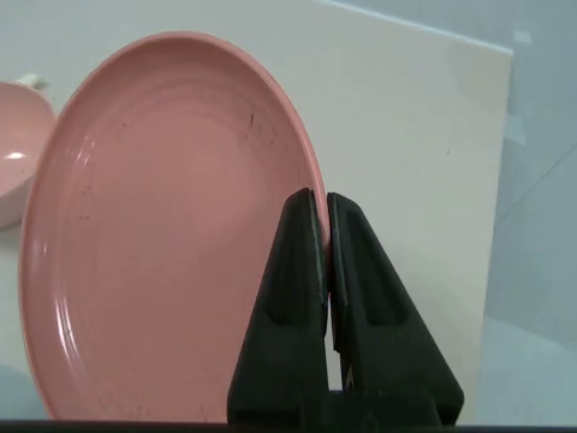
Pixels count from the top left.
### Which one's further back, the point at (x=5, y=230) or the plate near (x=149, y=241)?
The farther one is the point at (x=5, y=230).

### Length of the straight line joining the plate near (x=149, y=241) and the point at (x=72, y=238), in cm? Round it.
I get 5 cm.

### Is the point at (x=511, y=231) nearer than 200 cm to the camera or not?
Yep

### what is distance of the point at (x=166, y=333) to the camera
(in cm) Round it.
The camera is 16 cm from the point at (x=166, y=333).

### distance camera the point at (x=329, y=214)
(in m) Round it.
I'd say 0.11 m.

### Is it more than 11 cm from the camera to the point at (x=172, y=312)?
Yep

